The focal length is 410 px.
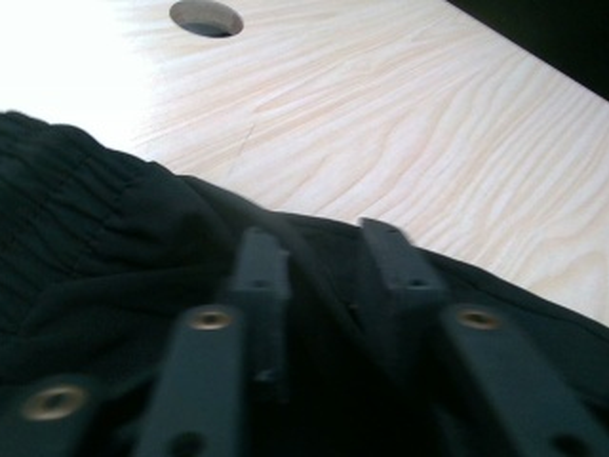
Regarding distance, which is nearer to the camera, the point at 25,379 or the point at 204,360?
the point at 204,360

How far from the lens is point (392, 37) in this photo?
1.116 ft

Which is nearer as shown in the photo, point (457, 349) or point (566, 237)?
point (457, 349)

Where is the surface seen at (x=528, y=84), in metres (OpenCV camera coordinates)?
(0.183, -0.118, 0.348)

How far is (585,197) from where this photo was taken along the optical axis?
270 millimetres

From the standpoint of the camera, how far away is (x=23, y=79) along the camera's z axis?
0.204 meters

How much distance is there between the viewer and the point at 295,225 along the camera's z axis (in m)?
0.182

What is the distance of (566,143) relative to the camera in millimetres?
304

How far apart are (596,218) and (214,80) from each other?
0.245 meters

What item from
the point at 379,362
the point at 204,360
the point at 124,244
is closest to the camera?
the point at 204,360

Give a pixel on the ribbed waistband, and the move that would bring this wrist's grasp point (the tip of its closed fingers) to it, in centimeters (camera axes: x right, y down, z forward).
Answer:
(0, 191), offset (-10.7, -2.0, 2.1)

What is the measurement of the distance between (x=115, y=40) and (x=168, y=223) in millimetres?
158

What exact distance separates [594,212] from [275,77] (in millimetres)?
215

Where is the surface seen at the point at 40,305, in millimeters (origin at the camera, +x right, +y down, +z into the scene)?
(-78, 23, 118)

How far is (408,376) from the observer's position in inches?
3.22

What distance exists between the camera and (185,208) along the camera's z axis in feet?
0.512

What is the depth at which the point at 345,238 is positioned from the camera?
0.181 metres

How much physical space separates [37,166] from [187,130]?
0.264 ft
